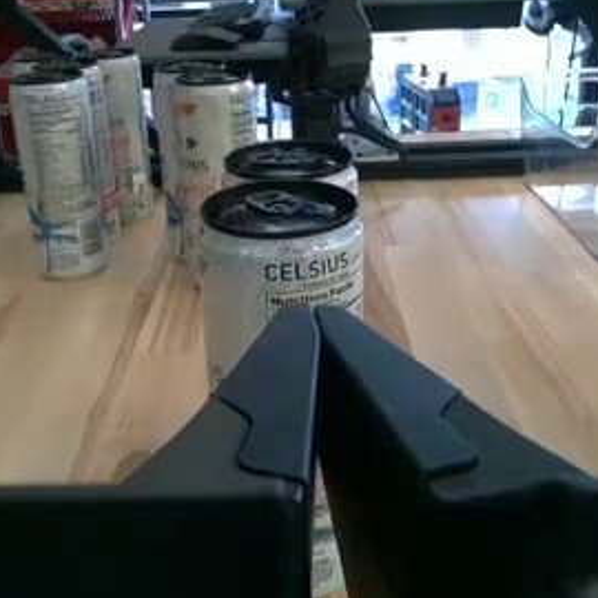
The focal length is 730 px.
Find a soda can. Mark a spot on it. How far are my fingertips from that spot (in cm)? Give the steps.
Where the fingertips would meet: pixel (324, 337), depth ≈ 10.9 cm
Soda can: pixel (49, 91), depth ≈ 51.3 cm
Ahead = object depth - fingertip depth = 51.3 - 10.9 = 40.4 cm
Right of the fingertips ≈ -15.6 cm
Down from the fingertips ≈ -10.6 cm
Distance = √(ahead² + right² + down²) = √(40.4² + (-15.6)² + (-10.6)²) = 44.6 cm
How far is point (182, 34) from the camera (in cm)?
135.8
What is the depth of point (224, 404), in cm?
7.3
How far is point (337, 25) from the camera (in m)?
0.673
